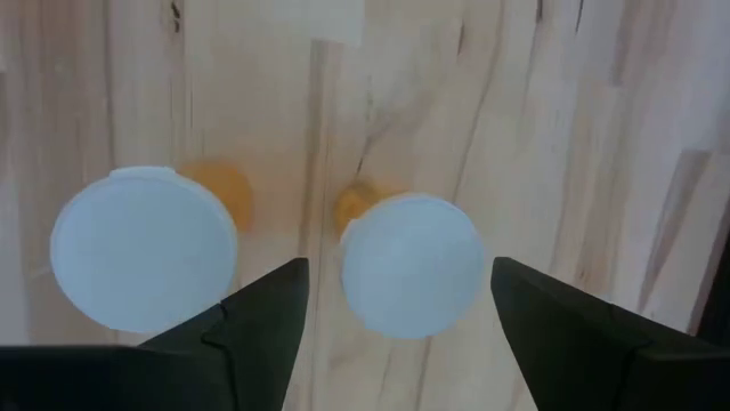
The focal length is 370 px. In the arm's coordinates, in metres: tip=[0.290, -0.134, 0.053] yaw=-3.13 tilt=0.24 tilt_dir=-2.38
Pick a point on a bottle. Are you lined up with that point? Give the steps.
Bottle: pixel (412, 280)
Spot straight below the gripper: (402, 270)
Offset right in the picture ≈ 0.003 m
Offset up in the picture ≈ -0.003 m
Picture right, in the arm's axes = (cos(yaw), sin(yaw)) = (cos(-3.13), sin(-3.13)) = (-1.000, -0.012)
Picture up, in the arm's axes = (-sin(yaw), cos(yaw)) = (0.012, -1.000)
Move = offset right × picture right + offset up × picture up = 0.003 × (-1.000, -0.012) + (-0.003) × (0.012, -1.000) = (-0.003, 0.003) m
Goal = tip + move = (0.290, -0.134) + (-0.003, 0.003) = (0.287, -0.131) m
Distance to move = √((-0.003)² + 0.003²) = 0.004 m
Lined up (within 0.02 m)? 0.004 < 0.02, so yes
